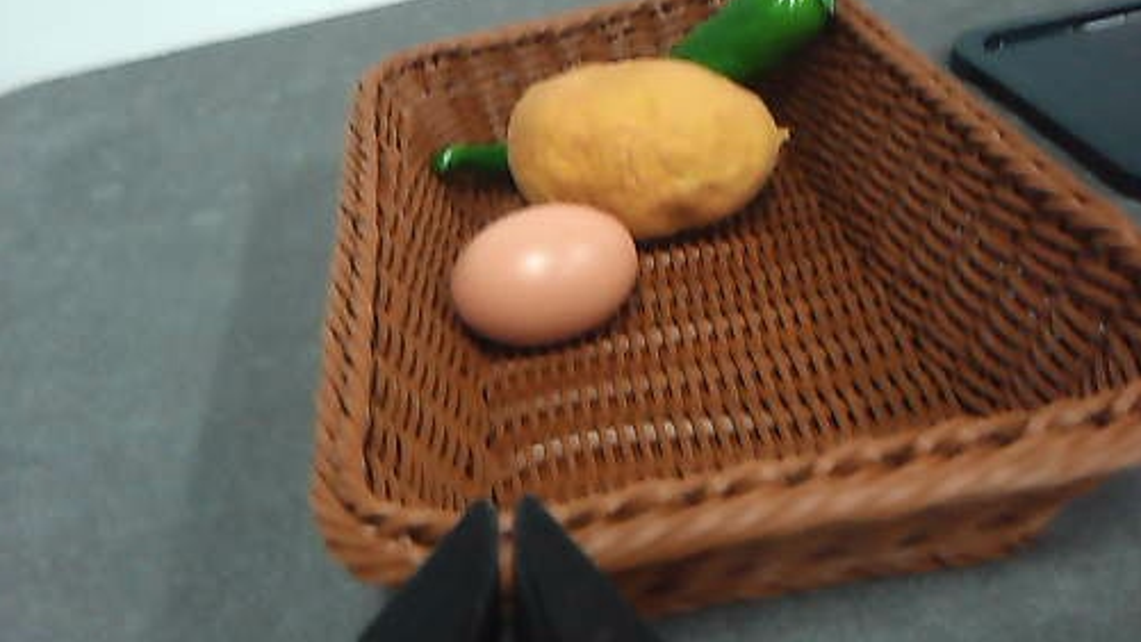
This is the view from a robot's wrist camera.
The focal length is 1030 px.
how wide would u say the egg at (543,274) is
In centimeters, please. ~5.9 centimeters
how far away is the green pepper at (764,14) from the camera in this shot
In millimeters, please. ~380 millimeters
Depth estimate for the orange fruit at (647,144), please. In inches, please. ~13.2 inches
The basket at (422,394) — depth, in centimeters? ~27.9 centimeters
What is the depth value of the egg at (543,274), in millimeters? ~308 millimeters
